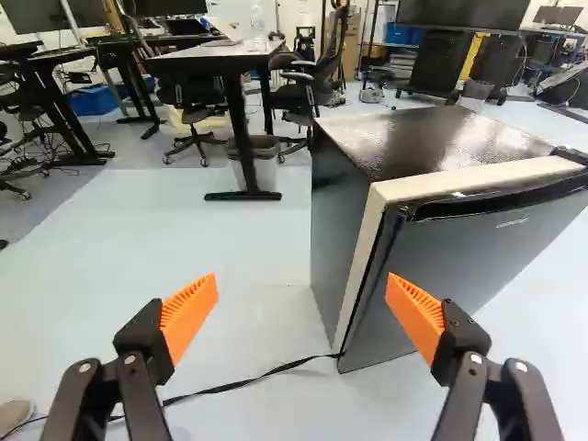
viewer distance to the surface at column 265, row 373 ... 841 mm
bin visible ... Yes
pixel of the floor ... column 230, row 239
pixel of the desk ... column 217, row 62
